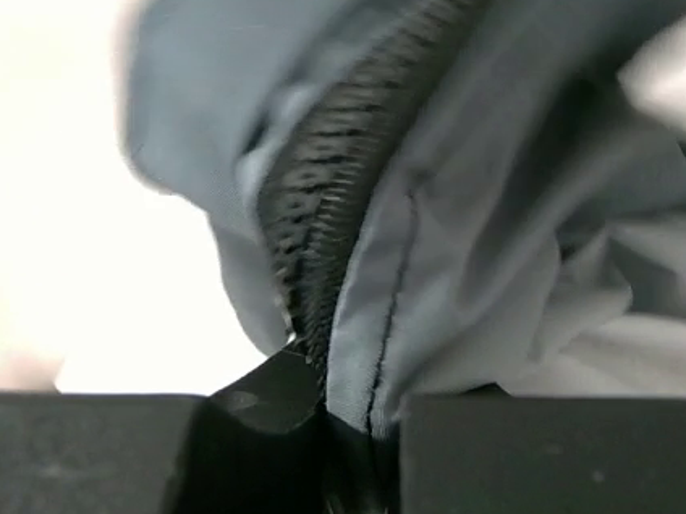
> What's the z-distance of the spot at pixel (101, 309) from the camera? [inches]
31.5 inches
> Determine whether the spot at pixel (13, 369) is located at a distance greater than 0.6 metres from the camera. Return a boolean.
True
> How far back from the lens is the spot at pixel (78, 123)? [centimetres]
68.0 centimetres
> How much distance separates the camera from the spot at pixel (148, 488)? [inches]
1.3 inches
